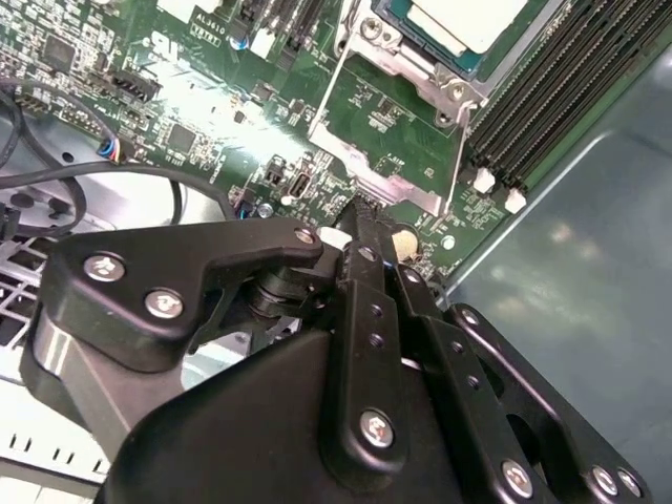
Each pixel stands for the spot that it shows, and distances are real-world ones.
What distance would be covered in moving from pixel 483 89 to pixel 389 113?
0.043m

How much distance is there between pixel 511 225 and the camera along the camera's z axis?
21.7 cm

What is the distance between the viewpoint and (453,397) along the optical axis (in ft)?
0.259

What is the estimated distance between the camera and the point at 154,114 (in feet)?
0.625

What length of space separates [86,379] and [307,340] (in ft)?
0.125

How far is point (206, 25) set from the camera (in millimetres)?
171

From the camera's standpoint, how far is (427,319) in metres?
0.101

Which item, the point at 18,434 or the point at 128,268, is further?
the point at 18,434

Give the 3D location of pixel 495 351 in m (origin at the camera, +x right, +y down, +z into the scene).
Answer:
(0.041, 0.026, 0.106)

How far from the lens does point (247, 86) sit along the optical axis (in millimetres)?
185

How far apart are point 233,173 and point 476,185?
0.117 metres

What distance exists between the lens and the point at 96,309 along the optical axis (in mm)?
63

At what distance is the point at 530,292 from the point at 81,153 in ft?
0.758

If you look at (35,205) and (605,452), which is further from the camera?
(35,205)

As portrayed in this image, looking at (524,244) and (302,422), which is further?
(524,244)

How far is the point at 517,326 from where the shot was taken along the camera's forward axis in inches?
7.33

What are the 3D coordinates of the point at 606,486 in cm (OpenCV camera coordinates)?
(5.1, 4.4, 7.7)

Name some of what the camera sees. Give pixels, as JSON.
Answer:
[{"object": "cpu cover", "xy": [391, 186]}]
